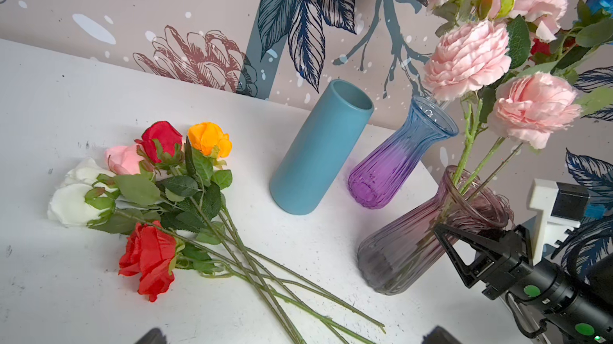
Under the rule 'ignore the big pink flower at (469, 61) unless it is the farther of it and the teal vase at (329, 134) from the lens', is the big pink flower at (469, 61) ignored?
yes
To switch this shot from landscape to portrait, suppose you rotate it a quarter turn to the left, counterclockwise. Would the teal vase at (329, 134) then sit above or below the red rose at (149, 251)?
above
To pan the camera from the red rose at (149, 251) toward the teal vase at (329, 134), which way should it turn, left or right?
right
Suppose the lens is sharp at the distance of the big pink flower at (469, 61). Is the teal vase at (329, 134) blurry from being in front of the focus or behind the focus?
behind the focus
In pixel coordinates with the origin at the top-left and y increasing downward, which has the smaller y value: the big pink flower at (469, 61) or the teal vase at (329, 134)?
the big pink flower
